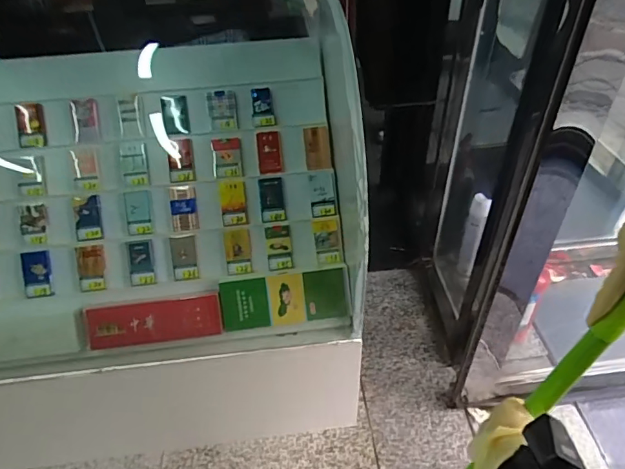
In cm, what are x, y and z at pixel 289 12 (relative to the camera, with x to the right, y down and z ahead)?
(-5.2, -50.1, 106.4)

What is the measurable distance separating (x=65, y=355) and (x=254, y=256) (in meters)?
0.451

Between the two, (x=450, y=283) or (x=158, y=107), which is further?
(x=450, y=283)

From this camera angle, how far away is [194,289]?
1.055 metres

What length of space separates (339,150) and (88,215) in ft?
1.938

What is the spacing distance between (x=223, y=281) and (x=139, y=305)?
18.7 cm

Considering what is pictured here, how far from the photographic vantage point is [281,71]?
1.135 m

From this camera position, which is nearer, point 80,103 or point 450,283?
point 80,103

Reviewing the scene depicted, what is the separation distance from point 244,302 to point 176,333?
157 millimetres

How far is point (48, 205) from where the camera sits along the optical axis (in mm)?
1055

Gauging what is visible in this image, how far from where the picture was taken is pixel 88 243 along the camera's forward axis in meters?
1.049

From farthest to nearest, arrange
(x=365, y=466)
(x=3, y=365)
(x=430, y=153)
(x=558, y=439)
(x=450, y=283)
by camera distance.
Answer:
(x=430, y=153) > (x=450, y=283) > (x=365, y=466) > (x=3, y=365) > (x=558, y=439)

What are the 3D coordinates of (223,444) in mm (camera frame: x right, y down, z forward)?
(-251, 587, 1320)

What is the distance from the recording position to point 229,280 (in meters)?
1.054

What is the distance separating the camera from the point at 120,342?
100.2cm

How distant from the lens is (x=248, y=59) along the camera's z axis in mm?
1105

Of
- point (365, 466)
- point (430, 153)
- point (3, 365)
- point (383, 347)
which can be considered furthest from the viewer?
point (430, 153)

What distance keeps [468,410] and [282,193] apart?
2.817ft

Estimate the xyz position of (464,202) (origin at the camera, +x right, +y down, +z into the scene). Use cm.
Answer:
(57.0, -12.0, 176.2)

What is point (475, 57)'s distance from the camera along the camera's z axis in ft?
4.389

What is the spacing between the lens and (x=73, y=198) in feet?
3.473

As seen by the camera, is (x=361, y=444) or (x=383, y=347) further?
(x=383, y=347)

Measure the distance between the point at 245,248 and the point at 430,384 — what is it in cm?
77.1
